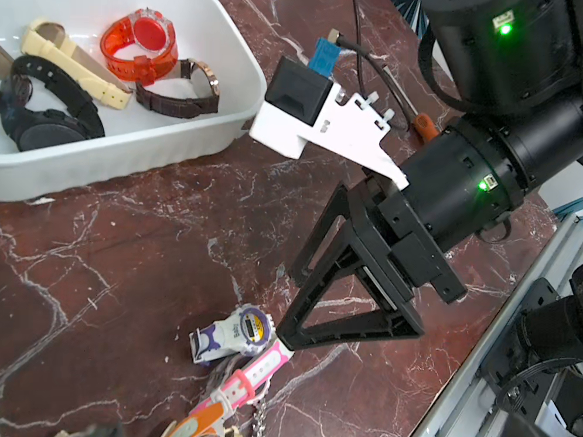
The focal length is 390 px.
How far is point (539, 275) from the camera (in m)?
0.543
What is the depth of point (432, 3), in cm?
17.2
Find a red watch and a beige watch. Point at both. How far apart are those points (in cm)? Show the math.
Red watch: at (144, 27), depth ≈ 35.9 cm
Beige watch: at (46, 42), depth ≈ 29.5 cm
Gap in the image plane ≈ 6.0 cm
Depth gap = 35.9 - 29.5 = 6.4 cm
Straight-line distance = √(gap in the image plane² + depth gap²) = √(6.0² + 6.4²) = 8.8 cm
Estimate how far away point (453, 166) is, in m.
0.213
